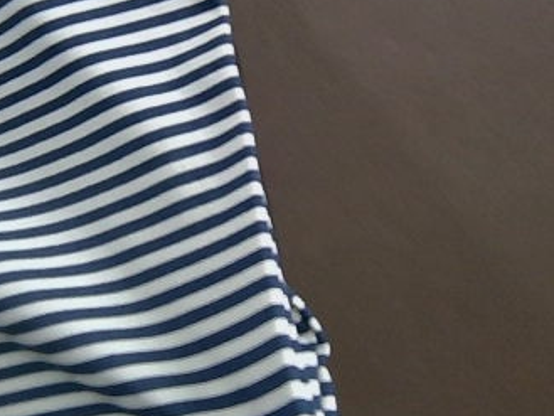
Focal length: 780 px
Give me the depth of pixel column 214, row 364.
186 millimeters
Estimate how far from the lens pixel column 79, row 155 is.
204 millimeters
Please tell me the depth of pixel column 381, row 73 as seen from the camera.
199 millimeters
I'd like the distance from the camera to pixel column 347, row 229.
204 millimeters
